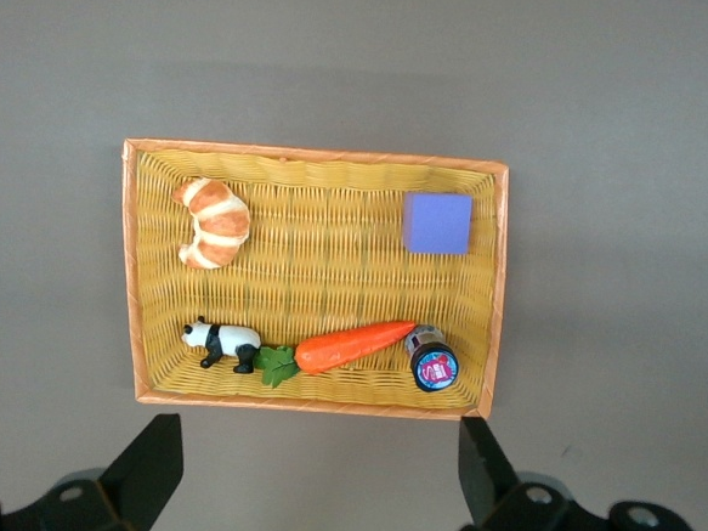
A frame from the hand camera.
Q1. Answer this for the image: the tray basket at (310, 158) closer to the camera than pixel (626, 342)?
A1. Yes.

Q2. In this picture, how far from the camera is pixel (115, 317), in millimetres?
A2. 565 mm.

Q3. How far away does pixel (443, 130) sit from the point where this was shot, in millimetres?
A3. 538 mm.

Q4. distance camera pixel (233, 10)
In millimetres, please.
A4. 512 mm.

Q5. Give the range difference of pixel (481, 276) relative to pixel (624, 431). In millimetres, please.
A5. -85 mm.

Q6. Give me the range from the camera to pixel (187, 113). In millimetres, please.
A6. 528 mm.

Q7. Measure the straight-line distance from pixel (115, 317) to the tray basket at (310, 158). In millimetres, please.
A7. 311 mm.

